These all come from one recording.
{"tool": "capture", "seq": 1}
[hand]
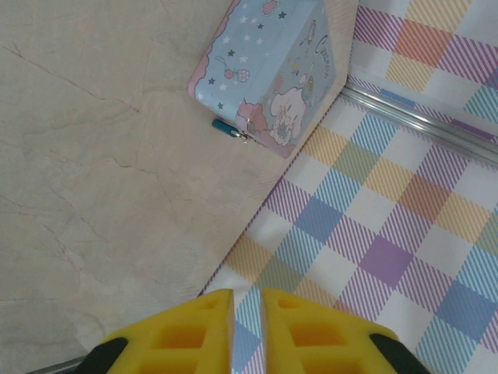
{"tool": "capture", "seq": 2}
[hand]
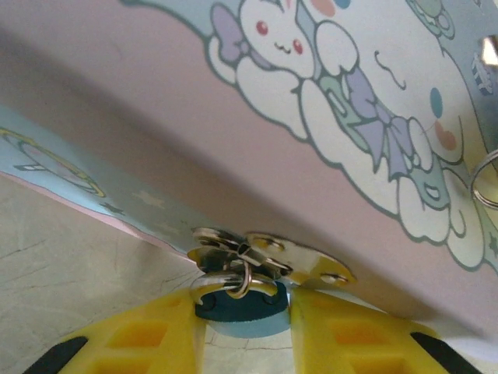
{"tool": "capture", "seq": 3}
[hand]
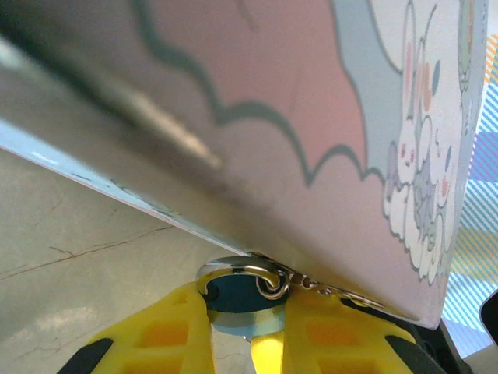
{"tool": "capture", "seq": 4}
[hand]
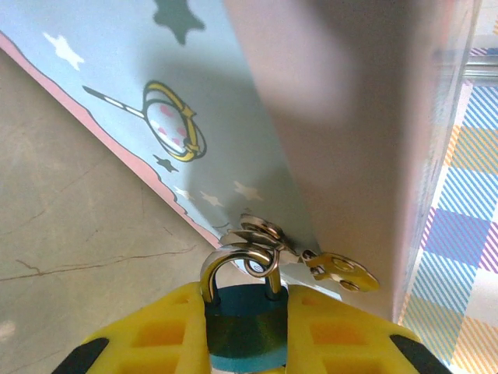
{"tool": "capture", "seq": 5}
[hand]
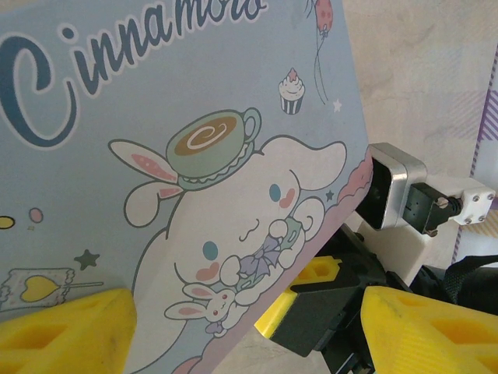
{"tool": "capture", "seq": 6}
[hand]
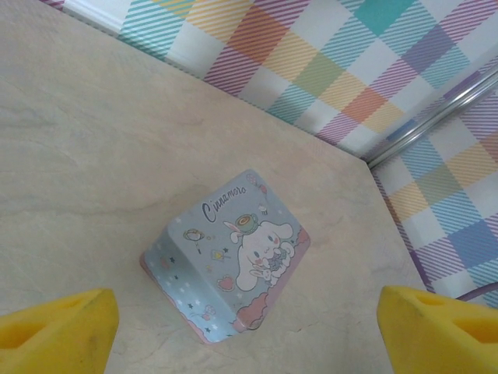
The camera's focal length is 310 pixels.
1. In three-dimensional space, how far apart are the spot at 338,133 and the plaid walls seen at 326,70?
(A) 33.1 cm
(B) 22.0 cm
B
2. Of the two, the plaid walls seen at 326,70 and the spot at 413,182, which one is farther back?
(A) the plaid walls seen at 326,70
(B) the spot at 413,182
B
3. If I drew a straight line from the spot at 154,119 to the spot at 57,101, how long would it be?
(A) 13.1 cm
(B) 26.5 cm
A
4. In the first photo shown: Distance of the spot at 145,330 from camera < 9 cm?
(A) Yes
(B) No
A
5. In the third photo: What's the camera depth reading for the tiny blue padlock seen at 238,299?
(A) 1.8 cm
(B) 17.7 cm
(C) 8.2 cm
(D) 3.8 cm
C
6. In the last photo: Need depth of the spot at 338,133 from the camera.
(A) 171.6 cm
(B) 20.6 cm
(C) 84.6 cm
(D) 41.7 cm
C
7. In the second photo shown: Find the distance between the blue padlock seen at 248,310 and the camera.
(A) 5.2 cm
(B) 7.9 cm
B
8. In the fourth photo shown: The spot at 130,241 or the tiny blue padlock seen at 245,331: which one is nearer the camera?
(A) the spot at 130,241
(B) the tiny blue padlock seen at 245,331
B
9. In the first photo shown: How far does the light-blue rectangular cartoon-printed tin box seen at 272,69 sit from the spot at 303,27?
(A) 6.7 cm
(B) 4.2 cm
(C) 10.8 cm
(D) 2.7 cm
B
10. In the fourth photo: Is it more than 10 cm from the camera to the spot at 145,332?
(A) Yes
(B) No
B
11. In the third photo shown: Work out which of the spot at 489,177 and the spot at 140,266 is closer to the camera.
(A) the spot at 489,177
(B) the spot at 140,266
B
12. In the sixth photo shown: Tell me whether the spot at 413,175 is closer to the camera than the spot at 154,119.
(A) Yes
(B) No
B
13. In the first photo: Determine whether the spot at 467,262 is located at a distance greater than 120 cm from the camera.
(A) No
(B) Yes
A
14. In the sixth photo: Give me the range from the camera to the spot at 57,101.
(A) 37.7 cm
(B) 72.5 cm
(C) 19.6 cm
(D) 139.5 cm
A
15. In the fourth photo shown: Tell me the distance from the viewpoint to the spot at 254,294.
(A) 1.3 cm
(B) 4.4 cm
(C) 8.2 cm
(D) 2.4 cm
C
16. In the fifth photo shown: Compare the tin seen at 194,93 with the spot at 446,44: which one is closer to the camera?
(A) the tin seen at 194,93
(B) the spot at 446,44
A
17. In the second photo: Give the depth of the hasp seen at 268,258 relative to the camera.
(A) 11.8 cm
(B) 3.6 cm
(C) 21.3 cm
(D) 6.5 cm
D
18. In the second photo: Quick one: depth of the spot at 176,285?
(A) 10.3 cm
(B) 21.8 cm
A
